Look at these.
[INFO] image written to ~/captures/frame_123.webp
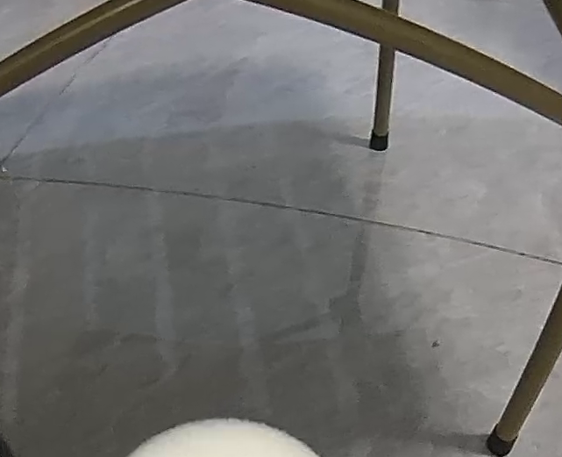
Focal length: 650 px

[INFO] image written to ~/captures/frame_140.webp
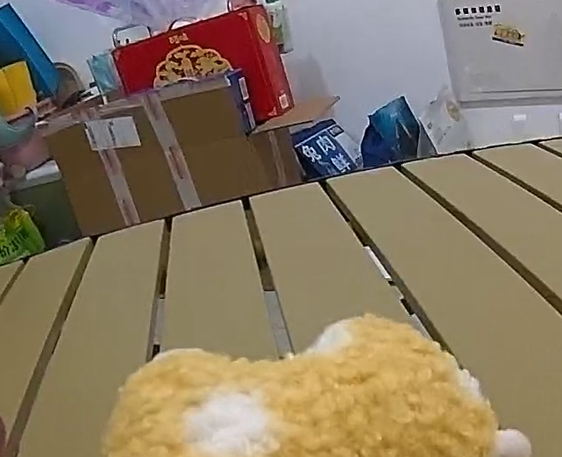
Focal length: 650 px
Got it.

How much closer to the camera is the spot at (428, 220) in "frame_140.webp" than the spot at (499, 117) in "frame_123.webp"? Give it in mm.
514
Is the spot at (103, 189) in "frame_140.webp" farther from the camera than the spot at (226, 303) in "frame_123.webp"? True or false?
true
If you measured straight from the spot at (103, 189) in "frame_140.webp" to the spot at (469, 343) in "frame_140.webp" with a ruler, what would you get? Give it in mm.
1413
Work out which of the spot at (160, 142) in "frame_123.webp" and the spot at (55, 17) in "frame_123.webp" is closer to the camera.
spot at (160, 142) in "frame_123.webp"
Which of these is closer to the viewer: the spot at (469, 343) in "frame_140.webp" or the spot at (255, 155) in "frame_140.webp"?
spot at (469, 343) in "frame_140.webp"
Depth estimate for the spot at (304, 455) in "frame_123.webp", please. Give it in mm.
119
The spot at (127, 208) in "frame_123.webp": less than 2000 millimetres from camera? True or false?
true
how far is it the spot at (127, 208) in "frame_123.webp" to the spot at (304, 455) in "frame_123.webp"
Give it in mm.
626
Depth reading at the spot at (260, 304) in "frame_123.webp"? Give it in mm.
613
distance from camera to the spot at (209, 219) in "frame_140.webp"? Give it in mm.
468
